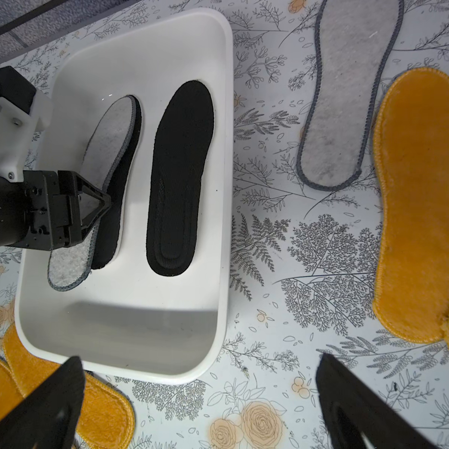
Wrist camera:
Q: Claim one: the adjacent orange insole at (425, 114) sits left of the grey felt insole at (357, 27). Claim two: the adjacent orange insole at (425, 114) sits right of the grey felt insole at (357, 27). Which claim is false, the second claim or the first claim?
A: the first claim
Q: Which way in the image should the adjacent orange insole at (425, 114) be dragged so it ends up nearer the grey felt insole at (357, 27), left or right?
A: left
